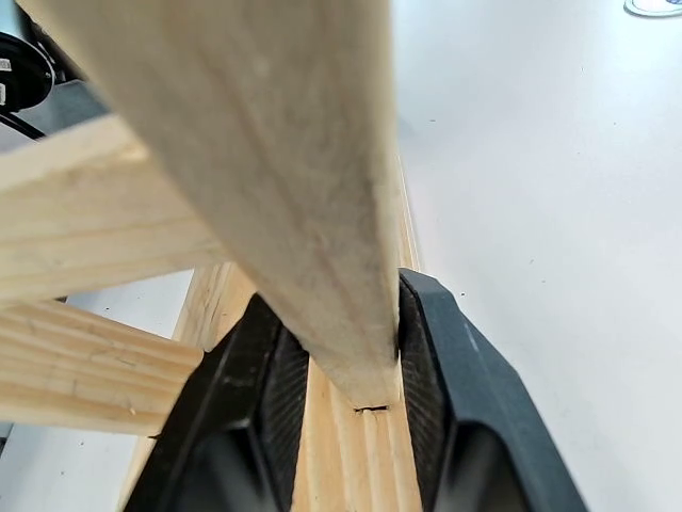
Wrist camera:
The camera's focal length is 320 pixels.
- viewer distance to the point at <361, 274>: 0.056 metres.
- viewer distance to the point at <650, 221>: 0.149 metres.
- viewer distance to the point at <176, 128>: 0.039 metres.
